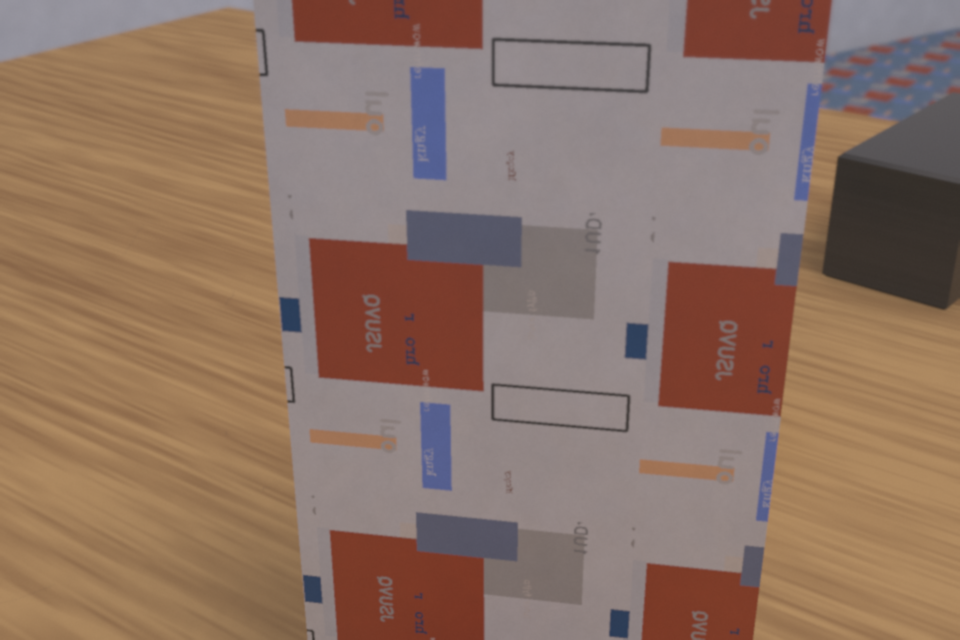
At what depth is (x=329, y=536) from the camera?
0.227 m

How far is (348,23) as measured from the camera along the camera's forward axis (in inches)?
7.20

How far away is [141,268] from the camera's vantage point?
19.39 inches

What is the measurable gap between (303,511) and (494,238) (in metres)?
0.067

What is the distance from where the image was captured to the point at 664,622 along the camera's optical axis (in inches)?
8.74

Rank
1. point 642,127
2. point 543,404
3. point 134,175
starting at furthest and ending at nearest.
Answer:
1. point 134,175
2. point 543,404
3. point 642,127

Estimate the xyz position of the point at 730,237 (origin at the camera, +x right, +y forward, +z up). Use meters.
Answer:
(0.039, 0.187, 0.013)

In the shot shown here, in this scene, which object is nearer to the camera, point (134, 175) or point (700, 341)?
point (700, 341)

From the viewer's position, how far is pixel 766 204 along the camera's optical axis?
184 mm

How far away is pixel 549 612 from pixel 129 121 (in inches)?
20.46

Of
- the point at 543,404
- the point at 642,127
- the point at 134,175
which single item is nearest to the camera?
the point at 642,127

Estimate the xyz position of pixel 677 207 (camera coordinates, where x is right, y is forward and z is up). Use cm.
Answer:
(3.0, 18.7, 1.7)

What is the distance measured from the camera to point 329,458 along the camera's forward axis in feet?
0.718

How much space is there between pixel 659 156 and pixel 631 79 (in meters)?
0.013

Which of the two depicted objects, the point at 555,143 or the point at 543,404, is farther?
the point at 543,404

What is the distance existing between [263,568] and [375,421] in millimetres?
121

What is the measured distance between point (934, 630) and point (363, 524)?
155 millimetres

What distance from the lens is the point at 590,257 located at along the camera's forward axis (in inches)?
7.59

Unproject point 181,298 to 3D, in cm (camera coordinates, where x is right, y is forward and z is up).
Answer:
(-11.5, 46.7, 0.8)

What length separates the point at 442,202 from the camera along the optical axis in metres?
0.193

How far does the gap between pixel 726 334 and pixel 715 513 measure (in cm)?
3.5

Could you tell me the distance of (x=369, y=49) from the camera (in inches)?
7.24
